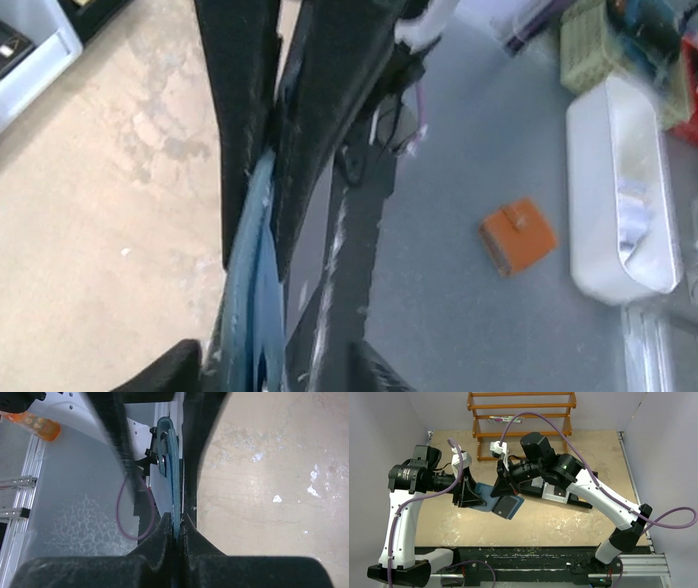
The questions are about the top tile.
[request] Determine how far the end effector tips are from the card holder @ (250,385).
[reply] 3.6 centimeters in a straight line.
